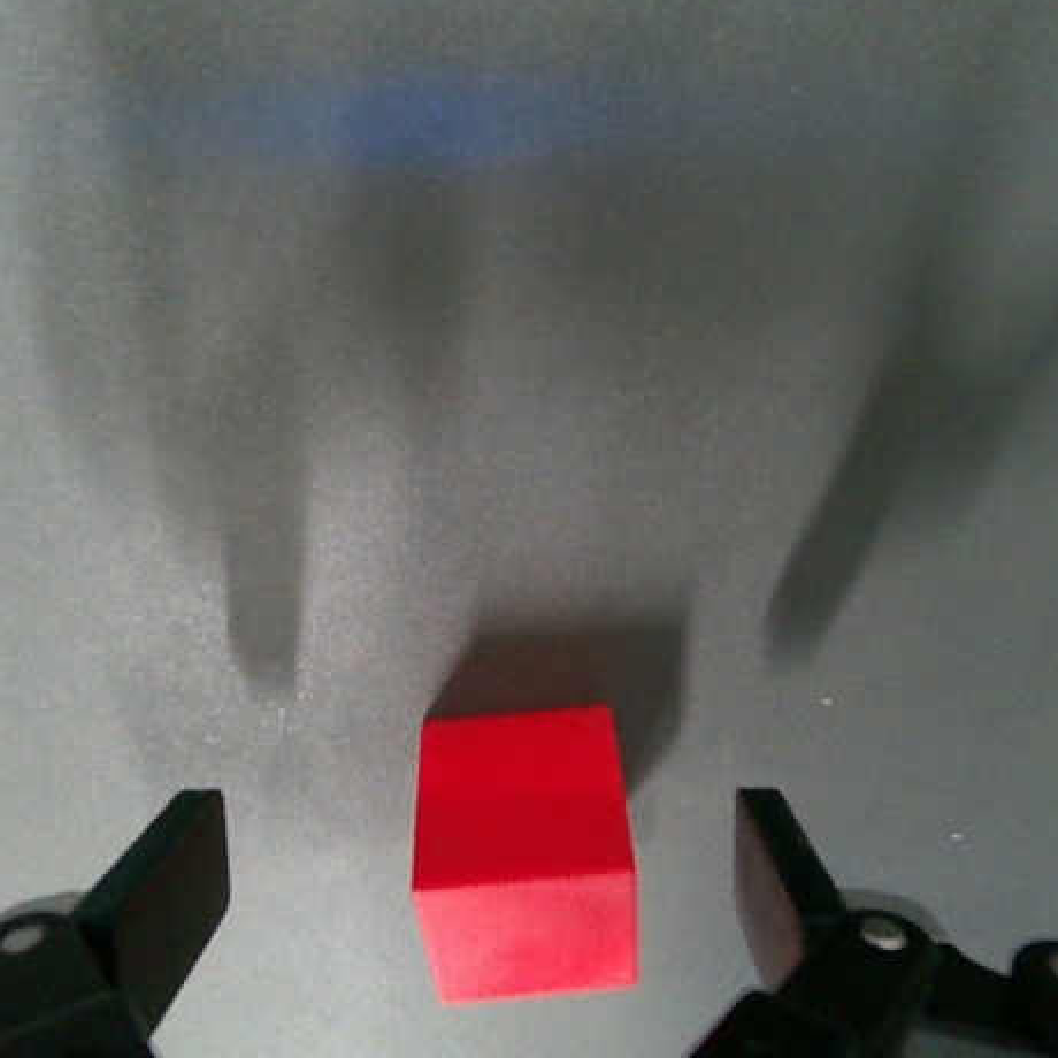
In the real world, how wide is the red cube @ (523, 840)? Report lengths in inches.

1.4 inches

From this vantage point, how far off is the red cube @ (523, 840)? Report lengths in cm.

I'd say 14.3 centimeters.

